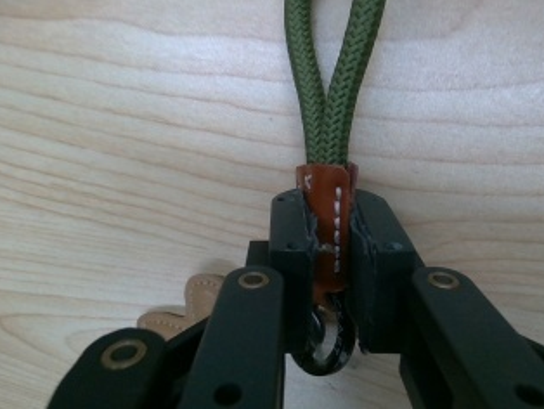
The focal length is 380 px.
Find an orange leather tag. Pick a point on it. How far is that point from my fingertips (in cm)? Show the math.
Where the fingertips would meet: at (325, 222), depth ≈ 11.2 cm
Orange leather tag: at (324, 181), depth ≈ 8.7 cm
Ahead = object depth − fingertip depth = 8.7 − 11.2 = -2.5 cm
Right of the fingertips ≈ -0.2 cm
Down from the fingertips ≈ -1.1 cm
Total distance = √(ahead² + right² + down²) = √((-2.5)² + (-0.2)² + (-1.1)²) = 2.7 cm
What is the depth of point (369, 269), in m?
0.07
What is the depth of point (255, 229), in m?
0.12
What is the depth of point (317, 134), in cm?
9.0
